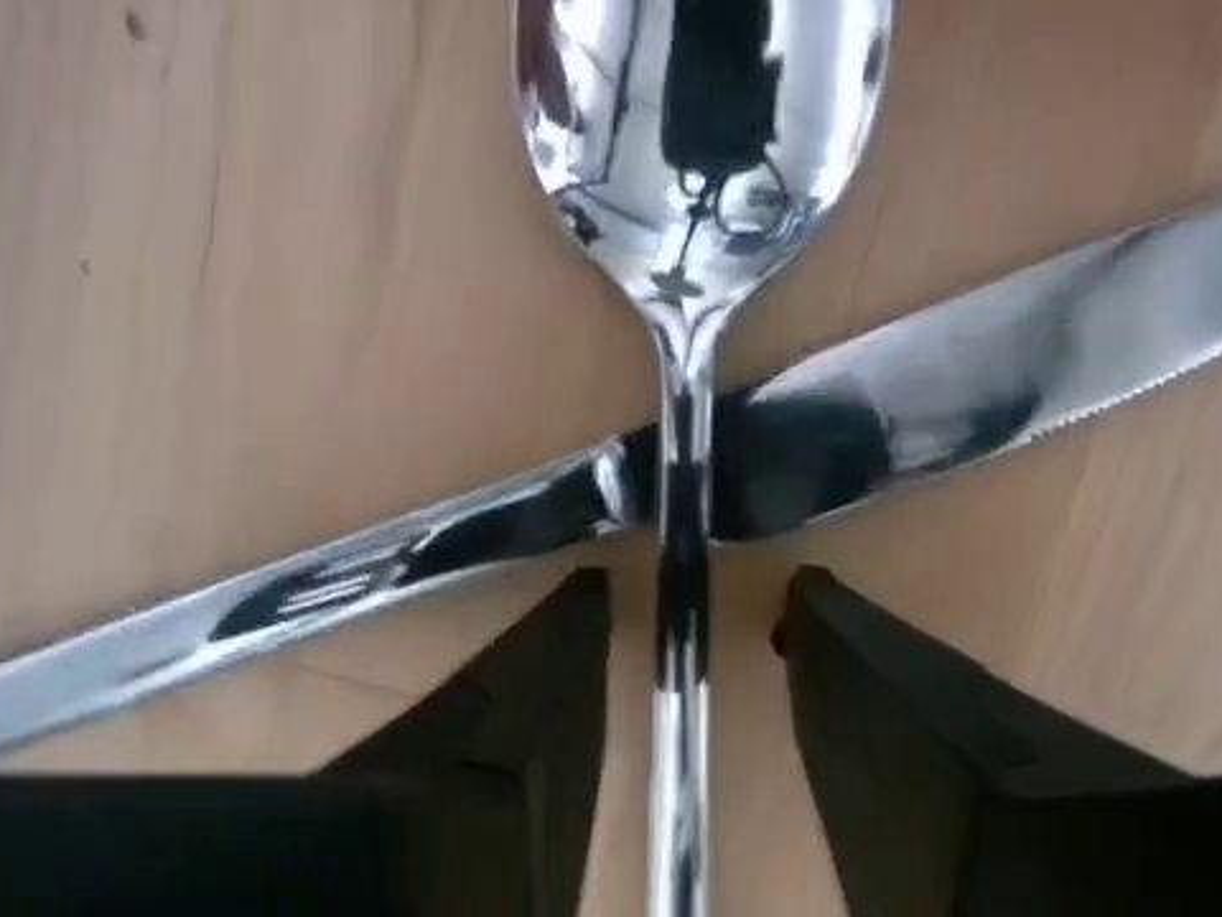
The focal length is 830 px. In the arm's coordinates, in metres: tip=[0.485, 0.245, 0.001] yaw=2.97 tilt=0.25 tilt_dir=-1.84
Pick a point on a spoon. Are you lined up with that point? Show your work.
Spoon: at (701, 100)
Spot straight below the gripper: (706, 611)
Error right in the picture ≈ -0.003 m
Error up in the picture ≈ 0.059 m
Picture right, in the arm's axes = (cos(yaw), sin(yaw)) = (cos(2.97), sin(2.97)) = (-0.985, 0.171)
Picture up, in the arm's axes = (-sin(yaw), cos(yaw)) = (-0.171, -0.985)
Move = error right × picture right + error up × picture up = -0.003 × (-0.985, 0.171) + 0.059 × (-0.171, -0.985) = (-0.007, -0.059) m
Goal = tip + move = (0.485, 0.245) + (-0.007, -0.059) = (0.478, 0.186) m
Distance to move = √((-0.007)² + (-0.059)²) = 0.059 m
Lined up (within 0.02 m)? 0.059 ≥ 0.02, so no
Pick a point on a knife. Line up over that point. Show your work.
Knife: at (1039, 347)
Spot straight below the gripper: (706, 611)
Error right in the picture ≈ 0.039 m
Error up in the picture ≈ 0.034 m
Picture right, in the arm's axes = (cos(yaw), sin(yaw)) = (cos(2.97), sin(2.97)) = (-0.985, 0.171)
Picture up, in the arm's axes = (-sin(yaw), cos(yaw)) = (-0.171, -0.985)
Move = error right × picture right + error up × picture up = 0.039 × (-0.985, 0.171) + 0.034 × (-0.171, -0.985) = (-0.044, -0.027) m
Goal = tip + move = (0.485, 0.245) + (-0.044, -0.027) = (0.441, 0.218) m
Distance to move = √((-0.044)² + (-0.027)²) = 0.052 m
Already lined up (within 0.02 m)? 0.052 ≥ 0.02, so no
